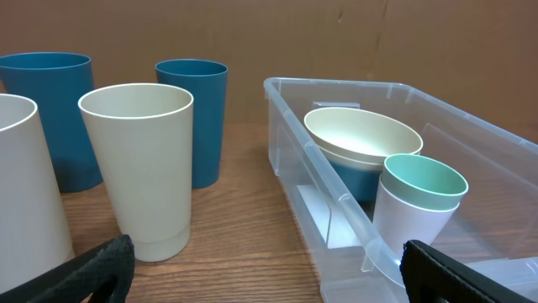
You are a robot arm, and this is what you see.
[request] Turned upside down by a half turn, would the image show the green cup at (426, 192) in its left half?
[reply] Yes.
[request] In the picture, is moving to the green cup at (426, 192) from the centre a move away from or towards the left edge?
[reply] Away from.
